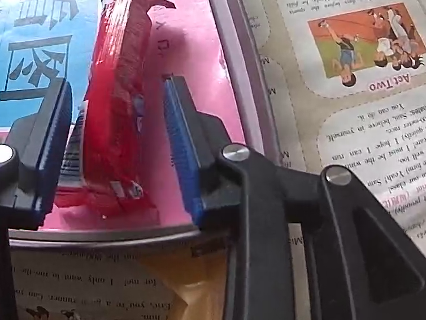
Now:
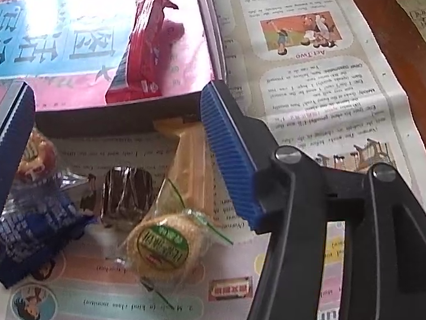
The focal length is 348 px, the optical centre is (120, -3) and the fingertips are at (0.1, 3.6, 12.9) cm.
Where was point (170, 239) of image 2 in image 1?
out of view
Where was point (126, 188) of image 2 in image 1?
out of view
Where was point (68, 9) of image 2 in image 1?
[5, 7]
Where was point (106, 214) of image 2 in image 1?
out of view
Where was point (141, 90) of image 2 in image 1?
[113, 194]
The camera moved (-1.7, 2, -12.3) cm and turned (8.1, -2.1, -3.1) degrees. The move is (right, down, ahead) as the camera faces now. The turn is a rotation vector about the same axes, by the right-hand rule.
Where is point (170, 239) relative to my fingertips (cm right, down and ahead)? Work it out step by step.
Match in image 1: out of view, so can't triangulate
Estimated depth ≈ 13.2 cm
Right of the camera ≈ 2.3 cm
Down from the camera ≈ 11.2 cm
From the fingertips = (right, down, depth) - fingertips = (2.3, 11.2, 13.2) - (0.1, 3.6, 12.9) = (2.2, 7.6, 0.3) cm
Between the fingers? no
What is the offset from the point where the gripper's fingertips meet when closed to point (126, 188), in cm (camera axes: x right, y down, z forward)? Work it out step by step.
Match in image 1: out of view, so can't triangulate
Estimated depth ≈ 16.5 cm
Right of the camera ≈ 0.3 cm
Down from the camera ≈ 10.2 cm
From the fingertips = (right, down, depth) - fingertips = (0.3, 10.2, 16.5) - (0.1, 3.6, 12.9) = (0.2, 6.6, 3.6) cm
Between the fingers? no
